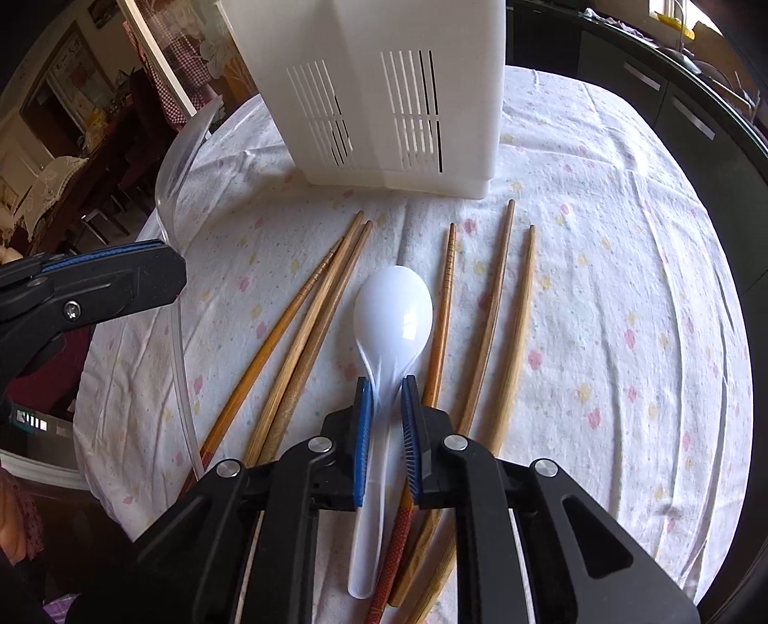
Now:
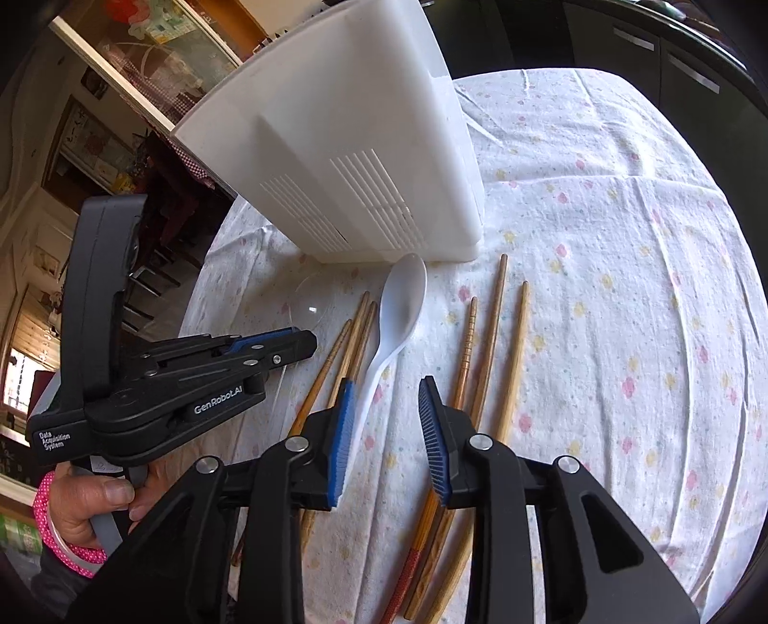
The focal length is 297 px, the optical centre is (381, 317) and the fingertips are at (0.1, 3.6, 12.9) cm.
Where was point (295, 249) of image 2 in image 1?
[283, 169]
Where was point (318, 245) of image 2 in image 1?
[318, 155]
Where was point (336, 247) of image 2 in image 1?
[337, 161]
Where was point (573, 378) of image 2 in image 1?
[580, 321]
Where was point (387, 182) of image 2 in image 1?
[428, 90]
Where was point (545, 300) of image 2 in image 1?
[550, 246]
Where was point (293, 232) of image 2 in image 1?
[296, 136]
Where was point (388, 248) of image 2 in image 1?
[396, 168]
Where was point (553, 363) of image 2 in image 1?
[560, 303]
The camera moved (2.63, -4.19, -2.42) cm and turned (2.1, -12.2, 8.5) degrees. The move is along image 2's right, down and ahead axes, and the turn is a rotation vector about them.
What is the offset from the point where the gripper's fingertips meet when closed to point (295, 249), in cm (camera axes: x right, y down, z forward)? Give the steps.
Match in image 1: (283, 169)
Lens distortion: too large to triangulate
Depth ≈ 26.1 cm
Right of the camera ≈ -7.9 cm
Down from the camera ≈ -6.2 cm
From the fingertips = (right, down, depth) − fingertips = (-7.9, -6.2, 26.1) − (0.1, 3.6, 12.9) = (-8.0, -9.8, 13.2) cm
Would the fingertips close on that exact spot? no
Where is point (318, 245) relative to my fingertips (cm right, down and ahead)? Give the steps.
Match in image 1: (318, 155)
Lens distortion: too large to triangulate
Depth ≈ 20.3 cm
Right of the camera ≈ -4.5 cm
Down from the camera ≈ -5.1 cm
From the fingertips = (right, down, depth) − fingertips = (-4.5, -5.1, 20.3) − (0.1, 3.6, 12.9) = (-4.6, -8.7, 7.4) cm
Would the fingertips close on that exact spot? no
